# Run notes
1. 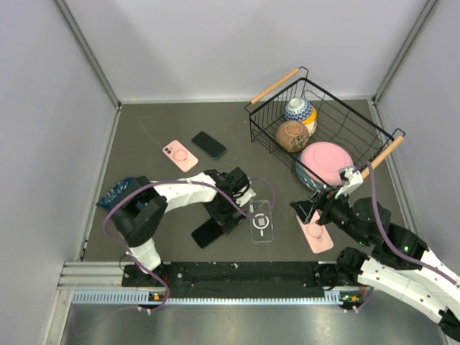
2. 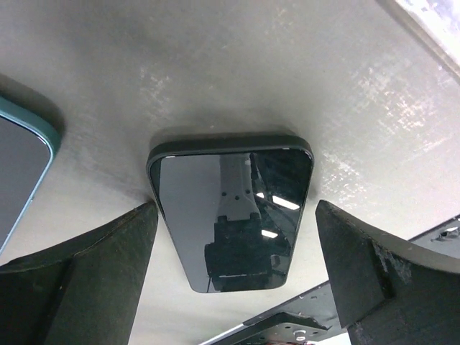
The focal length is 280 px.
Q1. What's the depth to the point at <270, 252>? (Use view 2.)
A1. About 173 mm.

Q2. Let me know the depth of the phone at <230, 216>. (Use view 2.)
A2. About 145 mm.

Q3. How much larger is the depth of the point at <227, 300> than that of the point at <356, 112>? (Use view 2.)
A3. About 133 mm.

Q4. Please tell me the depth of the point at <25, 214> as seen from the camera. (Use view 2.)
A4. About 147 mm.

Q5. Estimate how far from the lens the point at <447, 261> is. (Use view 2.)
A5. About 73 mm.

